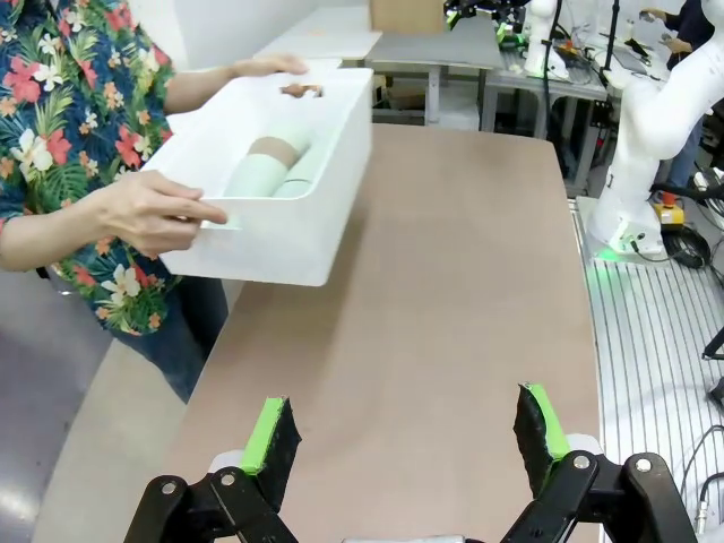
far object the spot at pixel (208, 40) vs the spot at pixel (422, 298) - the spot at pixel (208, 40)
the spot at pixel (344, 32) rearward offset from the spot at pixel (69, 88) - 67.4 in
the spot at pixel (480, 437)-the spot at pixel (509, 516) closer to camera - the spot at pixel (509, 516)
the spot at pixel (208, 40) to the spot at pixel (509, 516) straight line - 89.0 in
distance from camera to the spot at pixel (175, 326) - 31.4 in
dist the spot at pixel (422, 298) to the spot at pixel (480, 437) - 9.8 in
